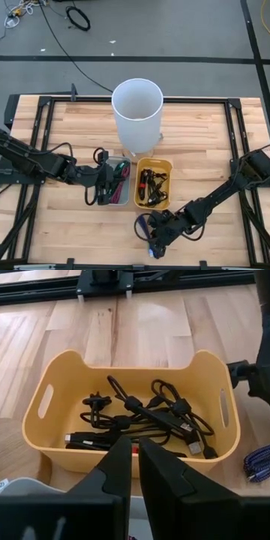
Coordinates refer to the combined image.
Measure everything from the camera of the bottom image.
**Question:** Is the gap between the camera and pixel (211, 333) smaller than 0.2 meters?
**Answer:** No.

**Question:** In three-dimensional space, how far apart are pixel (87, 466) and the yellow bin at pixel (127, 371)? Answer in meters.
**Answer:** 0.133 meters.

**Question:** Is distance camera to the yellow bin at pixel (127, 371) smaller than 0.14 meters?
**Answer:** No.

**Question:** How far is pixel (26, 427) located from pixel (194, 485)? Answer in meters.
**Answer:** 0.211 meters.

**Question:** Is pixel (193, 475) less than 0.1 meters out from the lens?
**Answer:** Yes.

